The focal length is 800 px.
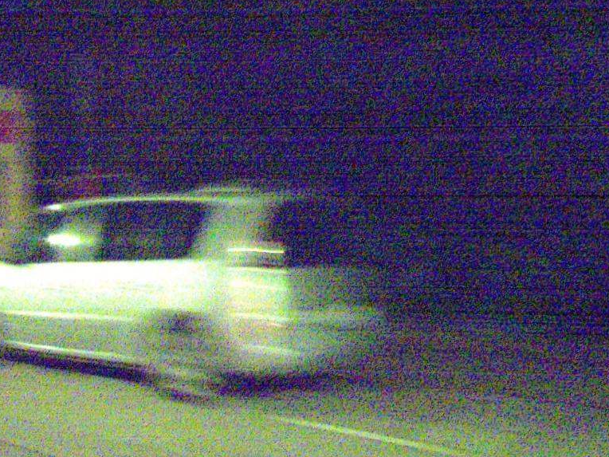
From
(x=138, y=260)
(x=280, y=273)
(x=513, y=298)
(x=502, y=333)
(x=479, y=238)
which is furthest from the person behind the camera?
(x=479, y=238)

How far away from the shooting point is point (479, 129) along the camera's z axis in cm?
1134

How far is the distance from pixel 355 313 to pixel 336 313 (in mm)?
337

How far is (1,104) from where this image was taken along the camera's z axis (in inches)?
401

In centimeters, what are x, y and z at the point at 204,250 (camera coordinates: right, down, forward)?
(-80, 17, 628)

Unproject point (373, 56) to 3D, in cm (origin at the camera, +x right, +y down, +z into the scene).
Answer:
(78, -199, 969)

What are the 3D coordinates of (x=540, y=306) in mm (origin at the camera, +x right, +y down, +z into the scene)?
(2682, 872, 9960)

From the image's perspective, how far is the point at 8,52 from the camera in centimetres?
2358

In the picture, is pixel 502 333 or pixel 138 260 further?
pixel 502 333

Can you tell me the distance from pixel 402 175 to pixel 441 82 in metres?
1.33

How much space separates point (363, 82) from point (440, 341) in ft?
12.8

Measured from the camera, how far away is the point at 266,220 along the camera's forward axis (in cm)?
607

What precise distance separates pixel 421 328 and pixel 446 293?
112 cm

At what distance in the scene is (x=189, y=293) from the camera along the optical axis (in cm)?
622

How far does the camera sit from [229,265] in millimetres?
6068

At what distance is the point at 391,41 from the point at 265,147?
6.40 ft

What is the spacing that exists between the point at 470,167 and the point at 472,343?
3.29 metres

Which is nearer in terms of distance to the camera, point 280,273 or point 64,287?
point 280,273

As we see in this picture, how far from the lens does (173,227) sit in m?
6.62

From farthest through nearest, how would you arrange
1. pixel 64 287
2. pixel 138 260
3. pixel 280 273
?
1. pixel 64 287
2. pixel 138 260
3. pixel 280 273

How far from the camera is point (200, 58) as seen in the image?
9.87m

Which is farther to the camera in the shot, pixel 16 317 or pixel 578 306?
pixel 578 306

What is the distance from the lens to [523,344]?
8.97 meters
